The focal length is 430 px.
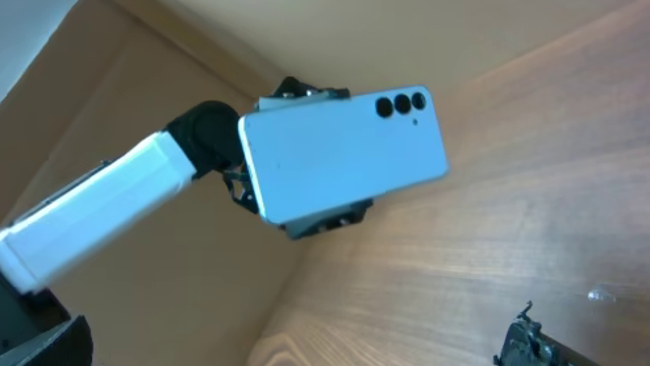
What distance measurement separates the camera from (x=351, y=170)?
0.925 feet

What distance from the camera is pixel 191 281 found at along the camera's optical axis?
0.94m

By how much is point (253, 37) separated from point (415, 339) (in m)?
0.76

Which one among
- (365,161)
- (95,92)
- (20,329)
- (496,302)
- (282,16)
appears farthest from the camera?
(95,92)

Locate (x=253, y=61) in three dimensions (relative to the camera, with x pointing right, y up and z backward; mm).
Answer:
(-185, 312, -1085)

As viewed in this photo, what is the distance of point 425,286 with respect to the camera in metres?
0.57

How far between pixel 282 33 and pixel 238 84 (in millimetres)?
203

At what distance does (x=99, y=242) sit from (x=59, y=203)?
0.05 meters

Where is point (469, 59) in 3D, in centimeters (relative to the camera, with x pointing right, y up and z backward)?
(25.0, 21.5, -76.1)

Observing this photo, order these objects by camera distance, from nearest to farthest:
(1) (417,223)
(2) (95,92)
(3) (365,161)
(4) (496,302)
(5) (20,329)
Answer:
(3) (365,161)
(5) (20,329)
(4) (496,302)
(1) (417,223)
(2) (95,92)

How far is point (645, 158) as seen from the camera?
40.8 cm

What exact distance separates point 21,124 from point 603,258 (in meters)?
1.04

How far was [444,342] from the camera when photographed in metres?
0.49

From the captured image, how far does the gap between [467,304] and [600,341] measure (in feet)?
0.50

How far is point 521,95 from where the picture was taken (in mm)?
629

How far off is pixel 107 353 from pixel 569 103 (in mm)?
935

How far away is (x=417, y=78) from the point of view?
866 mm

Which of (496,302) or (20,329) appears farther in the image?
(496,302)

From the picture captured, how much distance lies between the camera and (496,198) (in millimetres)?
549

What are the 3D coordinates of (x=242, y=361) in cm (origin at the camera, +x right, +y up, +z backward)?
(-18.7, -40.5, -95.3)

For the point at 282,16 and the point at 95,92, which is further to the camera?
the point at 95,92

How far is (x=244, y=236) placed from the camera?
100.2cm
